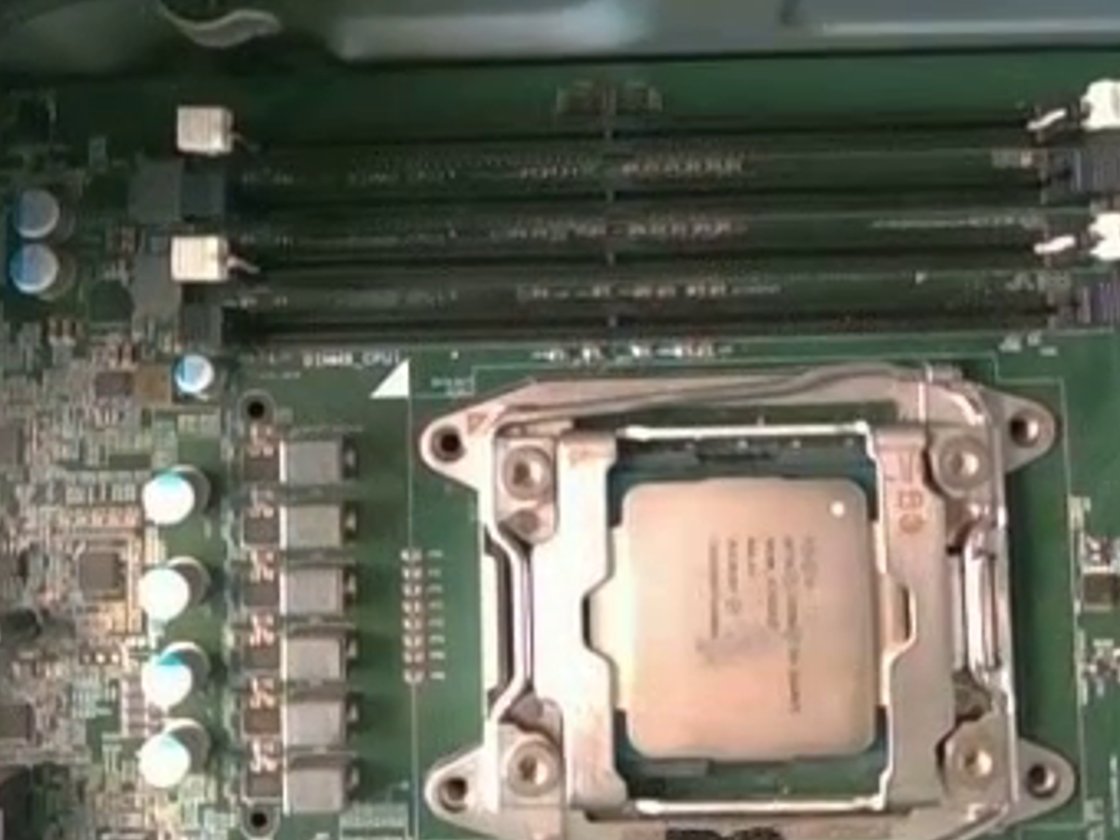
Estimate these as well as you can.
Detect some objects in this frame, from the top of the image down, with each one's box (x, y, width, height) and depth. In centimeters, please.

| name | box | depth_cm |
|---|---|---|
| black RAM slot | [231, 135, 843, 76] | 21.6 |
| silver cylindrical capacitor | [10, 188, 62, 52] | 21.3 |
| black RAM slot | [227, 198, 860, 75] | 21.6 |
| silver cylindrical capacitor | [7, 244, 65, 56] | 21.3 |
| silver cylindrical capacitor | [171, 352, 46, 47] | 21.0 |
| silver cylindrical capacitor | [142, 464, 69, 63] | 20.9 |
| metal CPU socket | [593, 478, 287, 286] | 20.4 |
| silver cylindrical capacitor | [138, 557, 73, 66] | 20.7 |
| silver cylindrical capacitor | [142, 642, 69, 70] | 20.6 |
| silver cylindrical capacitor | [138, 721, 73, 70] | 20.5 |

